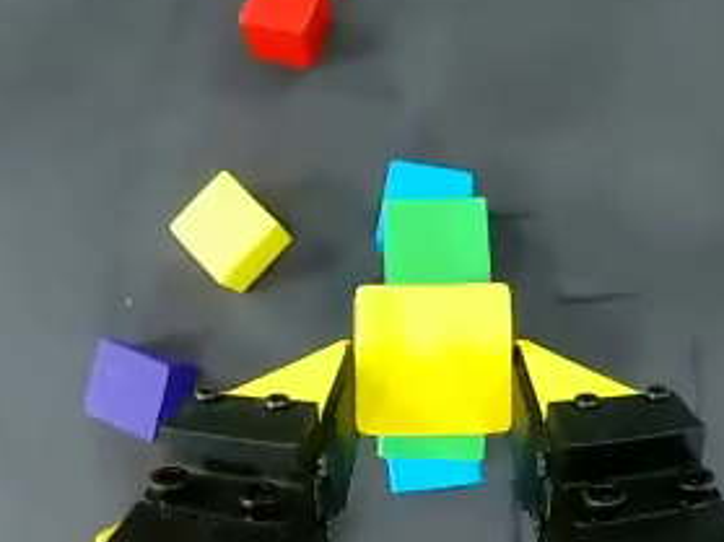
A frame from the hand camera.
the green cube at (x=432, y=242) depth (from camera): 16 centimetres
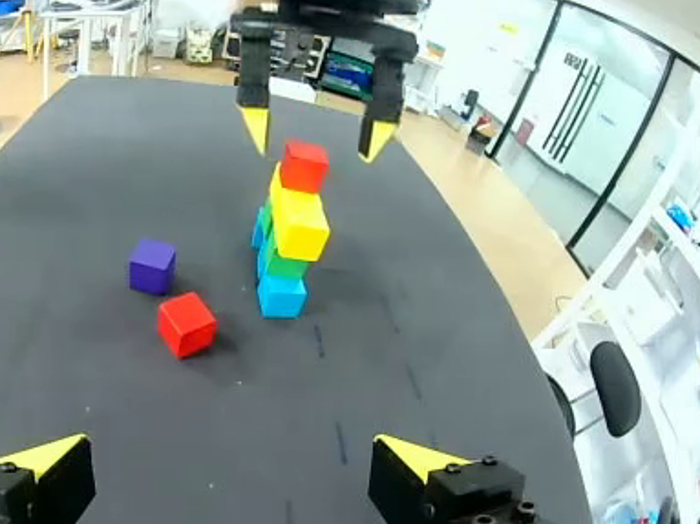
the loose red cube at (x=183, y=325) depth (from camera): 24 centimetres
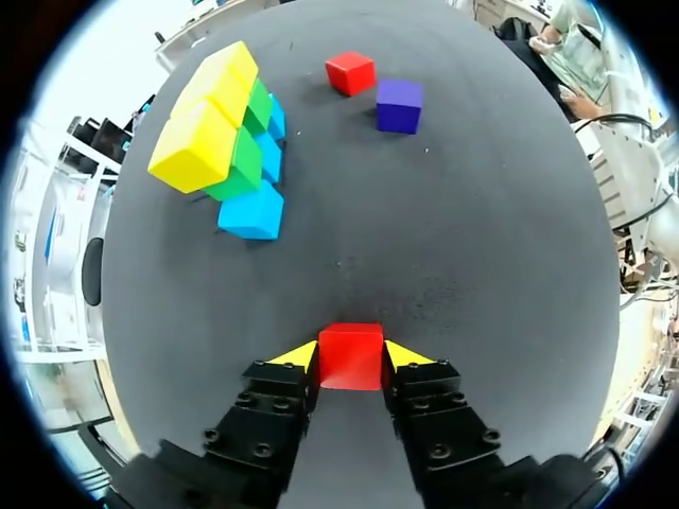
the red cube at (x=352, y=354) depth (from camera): 10 centimetres
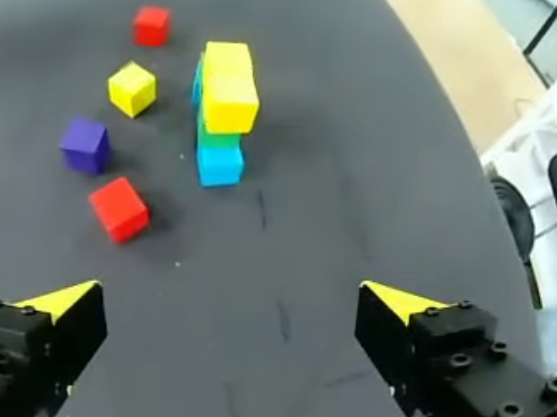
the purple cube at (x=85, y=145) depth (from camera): 23 centimetres
